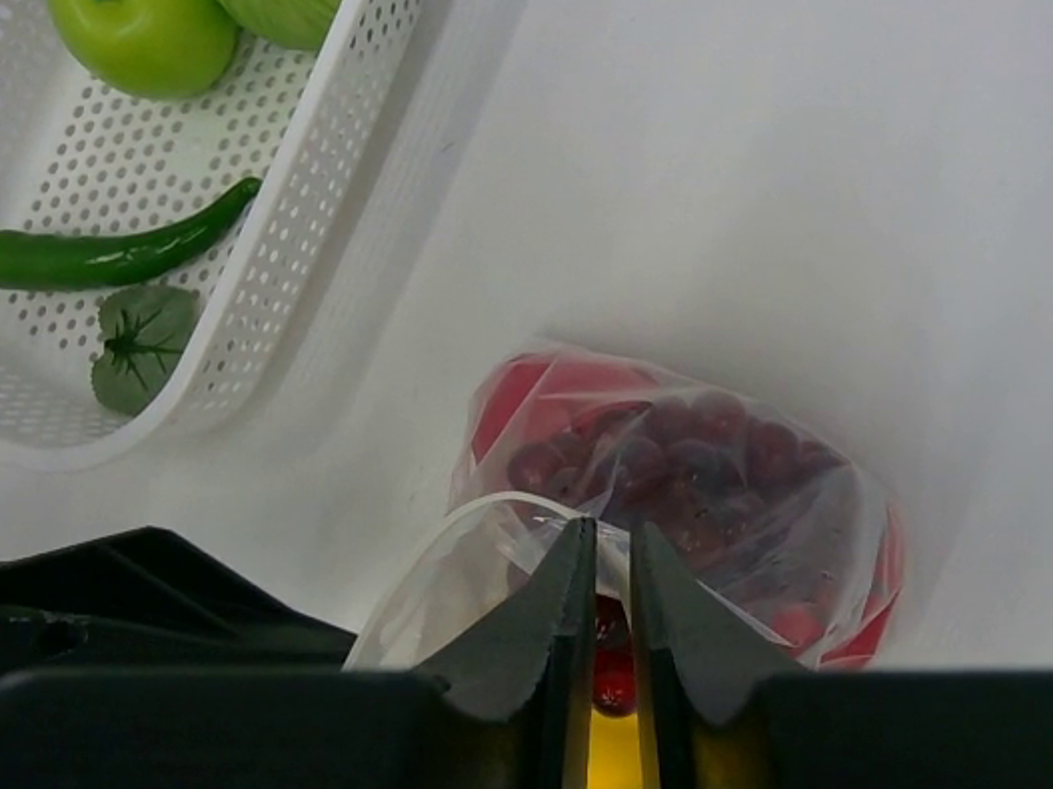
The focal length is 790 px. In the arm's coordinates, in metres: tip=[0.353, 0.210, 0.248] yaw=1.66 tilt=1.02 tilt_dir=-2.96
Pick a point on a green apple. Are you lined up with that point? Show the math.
Green apple: at (138, 16)
Where the gripper would land if lowered vertically: (689, 539)
Error right in the picture ~ -0.252 m
Error up in the picture ~ 0.249 m
Picture right, in the arm's axes = (cos(yaw), sin(yaw)) = (cos(1.66), sin(1.66)) = (-0.089, 0.996)
Picture up, in the arm's axes = (-sin(yaw), cos(yaw)) = (-0.996, -0.089)
Move = error right * picture right + error up * picture up = -0.252 * (-0.089, 0.996) + 0.249 * (-0.996, -0.089) = (-0.226, -0.273) m
New position = tip + move = (0.353, 0.210) + (-0.226, -0.273) = (0.127, -0.063) m
Length of the move = sqrt((-0.226)**2 + (-0.273)**2) = 0.354 m
Lined up (within 0.02 m)? 0.354 >= 0.02, so no
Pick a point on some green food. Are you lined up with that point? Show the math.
Green food: at (8, 260)
Where the gripper would land if lowered vertically: (689, 539)
Error right in the picture ~ -0.354 m
Error up in the picture ~ 0.149 m
Picture right, in the arm's axes = (cos(yaw), sin(yaw)) = (cos(1.66), sin(1.66)) = (-0.089, 0.996)
Picture up, in the arm's axes = (-sin(yaw), cos(yaw)) = (-0.996, -0.089)
Move = error right * picture right + error up * picture up = -0.354 * (-0.089, 0.996) + 0.149 * (-0.996, -0.089) = (-0.117, -0.366) m
New position = tip + move = (0.353, 0.210) + (-0.117, -0.366) = (0.236, -0.156) m
Length of the move = sqrt((-0.117)**2 + (-0.366)**2) = 0.384 m
Lined up (within 0.02 m)? 0.384 >= 0.02, so no
